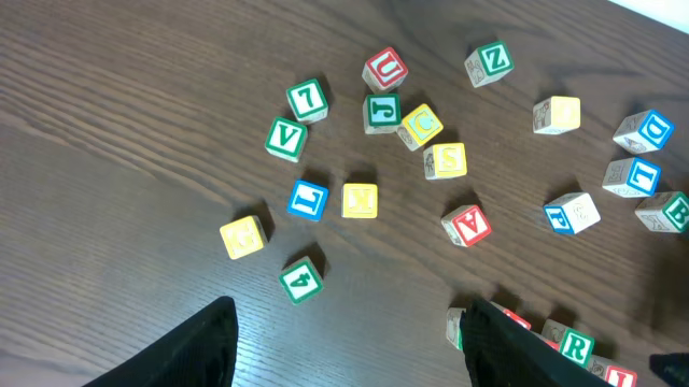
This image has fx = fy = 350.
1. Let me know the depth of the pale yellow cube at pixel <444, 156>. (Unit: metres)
0.321
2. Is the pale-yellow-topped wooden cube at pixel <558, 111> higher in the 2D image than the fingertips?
yep
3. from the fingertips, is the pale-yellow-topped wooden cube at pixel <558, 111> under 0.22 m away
nope
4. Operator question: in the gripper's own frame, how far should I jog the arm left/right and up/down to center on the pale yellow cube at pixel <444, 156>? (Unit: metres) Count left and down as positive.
-0.090, 0.038
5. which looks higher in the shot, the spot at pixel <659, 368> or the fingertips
the fingertips
